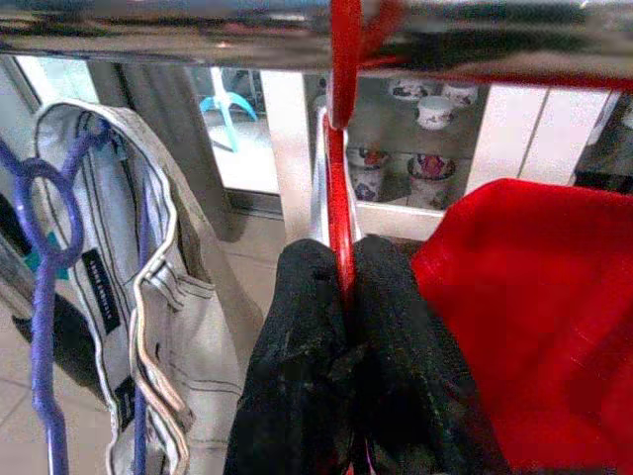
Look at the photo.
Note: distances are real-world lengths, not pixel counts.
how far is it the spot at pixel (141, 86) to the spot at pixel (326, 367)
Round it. ~96 centimetres
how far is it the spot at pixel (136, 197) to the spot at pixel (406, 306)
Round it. ~23 centimetres
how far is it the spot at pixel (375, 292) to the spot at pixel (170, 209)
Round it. ~17 centimetres
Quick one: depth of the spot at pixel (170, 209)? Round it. ~21 centimetres
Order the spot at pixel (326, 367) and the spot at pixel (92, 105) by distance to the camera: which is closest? the spot at pixel (326, 367)
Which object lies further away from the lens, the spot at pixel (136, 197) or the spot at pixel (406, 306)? the spot at pixel (136, 197)
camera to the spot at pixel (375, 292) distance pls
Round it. ~7 centimetres
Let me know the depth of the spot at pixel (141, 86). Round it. ~87 centimetres
